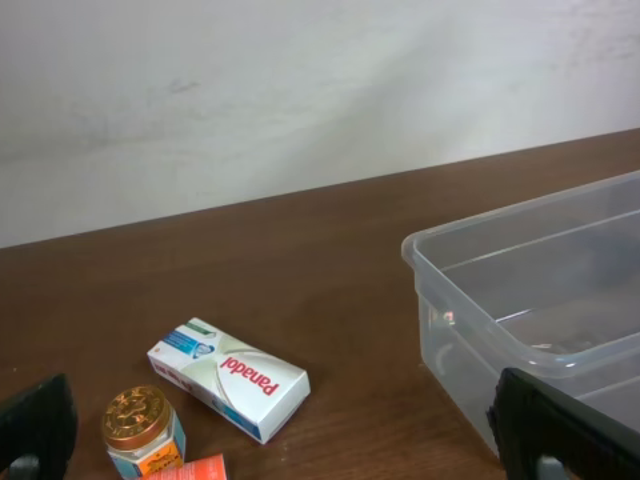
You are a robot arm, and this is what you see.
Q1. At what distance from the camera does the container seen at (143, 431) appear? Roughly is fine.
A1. about 24 cm

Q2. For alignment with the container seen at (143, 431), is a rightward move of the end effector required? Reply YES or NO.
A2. NO

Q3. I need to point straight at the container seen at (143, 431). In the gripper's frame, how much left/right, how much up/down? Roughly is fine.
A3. 8 cm left / 13 cm down

